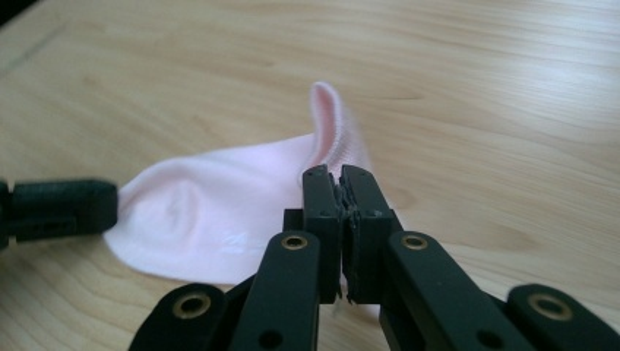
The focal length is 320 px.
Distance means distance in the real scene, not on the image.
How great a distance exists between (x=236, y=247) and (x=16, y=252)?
0.431 ft

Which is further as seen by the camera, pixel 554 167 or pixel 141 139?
pixel 141 139

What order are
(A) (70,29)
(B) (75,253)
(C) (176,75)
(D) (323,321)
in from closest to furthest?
(D) (323,321), (B) (75,253), (C) (176,75), (A) (70,29)

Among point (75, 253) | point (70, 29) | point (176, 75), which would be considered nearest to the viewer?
point (75, 253)

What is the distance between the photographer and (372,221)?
0.076 metres

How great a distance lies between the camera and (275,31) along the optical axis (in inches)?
9.22

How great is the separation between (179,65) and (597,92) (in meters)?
0.256

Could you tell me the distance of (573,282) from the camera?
0.118m

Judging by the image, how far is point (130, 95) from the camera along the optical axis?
22.5 centimetres

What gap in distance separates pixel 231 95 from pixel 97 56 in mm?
145

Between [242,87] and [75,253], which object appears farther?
[242,87]

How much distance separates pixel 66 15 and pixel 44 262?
0.878ft

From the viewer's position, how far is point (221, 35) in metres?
0.244

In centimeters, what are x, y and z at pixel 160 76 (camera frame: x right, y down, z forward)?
(-10.9, -7.2, 23.1)

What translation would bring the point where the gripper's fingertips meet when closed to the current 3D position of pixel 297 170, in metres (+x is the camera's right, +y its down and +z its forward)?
(-0.015, -0.009, 0.050)

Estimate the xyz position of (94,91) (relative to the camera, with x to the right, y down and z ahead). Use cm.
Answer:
(-16.1, -6.3, 23.6)

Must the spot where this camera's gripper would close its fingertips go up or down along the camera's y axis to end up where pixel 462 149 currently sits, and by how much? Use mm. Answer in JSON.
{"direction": "up", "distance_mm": 19}

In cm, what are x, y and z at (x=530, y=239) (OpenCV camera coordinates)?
(9.0, 2.6, 12.9)

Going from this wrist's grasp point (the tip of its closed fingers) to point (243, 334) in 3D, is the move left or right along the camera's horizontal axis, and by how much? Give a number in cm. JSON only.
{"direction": "left", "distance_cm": 1.9}

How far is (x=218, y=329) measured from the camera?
2.00 inches

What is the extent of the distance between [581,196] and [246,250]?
0.475 feet

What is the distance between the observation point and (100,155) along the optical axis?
0.199 m

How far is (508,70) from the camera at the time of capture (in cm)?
17.6

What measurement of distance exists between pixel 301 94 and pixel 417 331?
156 millimetres

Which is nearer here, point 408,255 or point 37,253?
point 408,255

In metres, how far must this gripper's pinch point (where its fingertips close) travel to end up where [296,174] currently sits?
0.052

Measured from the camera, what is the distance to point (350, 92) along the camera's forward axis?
0.619 ft
